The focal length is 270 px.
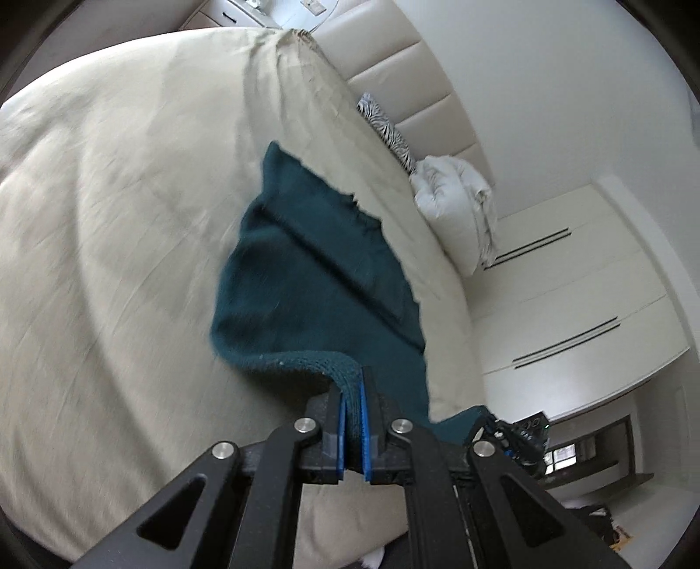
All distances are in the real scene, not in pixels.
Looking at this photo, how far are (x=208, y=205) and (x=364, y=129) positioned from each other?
115.0 cm

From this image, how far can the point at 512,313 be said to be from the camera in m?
1.95

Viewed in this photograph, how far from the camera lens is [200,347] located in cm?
17.5

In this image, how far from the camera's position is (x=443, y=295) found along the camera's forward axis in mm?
1002

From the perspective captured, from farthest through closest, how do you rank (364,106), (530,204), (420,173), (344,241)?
(530,204) > (420,173) > (364,106) > (344,241)

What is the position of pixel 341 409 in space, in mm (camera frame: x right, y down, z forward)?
(-2, 39, 92)

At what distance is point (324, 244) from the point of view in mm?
361

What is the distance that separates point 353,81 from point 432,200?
95.3 cm

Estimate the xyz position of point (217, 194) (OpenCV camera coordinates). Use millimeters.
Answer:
(-133, -110, 233)

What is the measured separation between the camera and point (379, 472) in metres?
0.06

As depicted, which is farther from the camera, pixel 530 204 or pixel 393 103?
pixel 530 204

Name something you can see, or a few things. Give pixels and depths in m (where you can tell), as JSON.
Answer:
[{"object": "zebra-print pillow", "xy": [390, 131], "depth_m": 1.337}, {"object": "padded headboard", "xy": [416, 79], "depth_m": 1.259}, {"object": "dark teal knitted garment", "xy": [315, 280], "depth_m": 0.330}, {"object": "beige bed", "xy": [110, 245]}, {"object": "white bundled duvet", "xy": [460, 206], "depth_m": 1.250}]

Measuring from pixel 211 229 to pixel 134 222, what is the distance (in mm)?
76

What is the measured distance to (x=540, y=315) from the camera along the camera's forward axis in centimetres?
177.7

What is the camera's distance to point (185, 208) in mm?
194

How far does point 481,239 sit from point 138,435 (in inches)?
66.03

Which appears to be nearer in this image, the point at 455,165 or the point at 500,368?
the point at 455,165

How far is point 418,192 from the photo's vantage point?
1.36 m
